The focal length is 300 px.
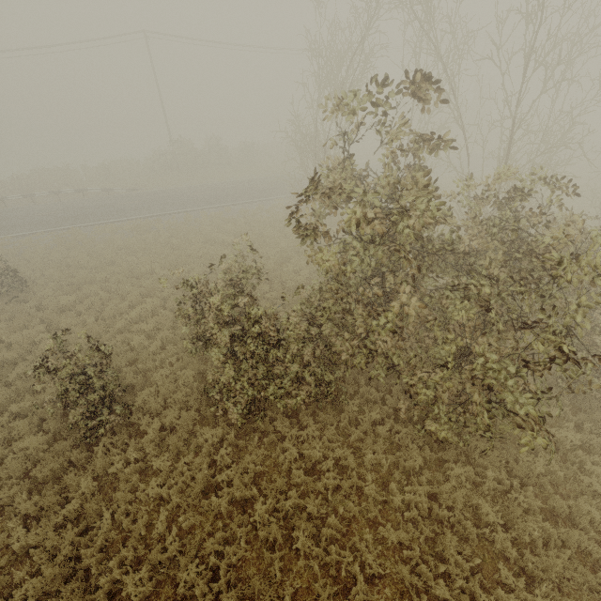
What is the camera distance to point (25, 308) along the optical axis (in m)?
13.5

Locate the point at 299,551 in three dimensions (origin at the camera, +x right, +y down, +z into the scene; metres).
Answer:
(-0.03, 5.42, 6.48)

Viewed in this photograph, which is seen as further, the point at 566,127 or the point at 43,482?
the point at 566,127

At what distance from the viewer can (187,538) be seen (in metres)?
6.73

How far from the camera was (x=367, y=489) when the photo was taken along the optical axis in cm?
720

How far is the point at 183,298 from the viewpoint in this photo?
866cm

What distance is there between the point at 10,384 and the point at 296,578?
36.3ft

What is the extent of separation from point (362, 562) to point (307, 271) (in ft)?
37.0

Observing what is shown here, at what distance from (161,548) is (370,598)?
4462 millimetres

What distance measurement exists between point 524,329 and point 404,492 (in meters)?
4.93

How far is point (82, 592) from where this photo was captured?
18.4 ft

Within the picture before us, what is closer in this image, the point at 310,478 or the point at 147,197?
the point at 310,478

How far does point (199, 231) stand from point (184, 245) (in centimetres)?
266

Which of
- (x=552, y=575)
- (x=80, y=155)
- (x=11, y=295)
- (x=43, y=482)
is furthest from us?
(x=80, y=155)

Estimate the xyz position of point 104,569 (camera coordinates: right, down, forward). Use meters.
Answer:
(-4.12, 5.67, 6.33)

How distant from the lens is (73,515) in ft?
23.3

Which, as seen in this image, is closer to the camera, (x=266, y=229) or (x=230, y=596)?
(x=230, y=596)

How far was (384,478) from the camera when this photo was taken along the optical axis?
7609mm

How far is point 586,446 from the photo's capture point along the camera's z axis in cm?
809

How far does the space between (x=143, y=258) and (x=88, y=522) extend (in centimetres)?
1332

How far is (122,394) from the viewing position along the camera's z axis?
823 cm

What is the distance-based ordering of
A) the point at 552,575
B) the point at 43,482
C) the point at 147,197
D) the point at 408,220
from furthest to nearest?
the point at 147,197
the point at 43,482
the point at 552,575
the point at 408,220
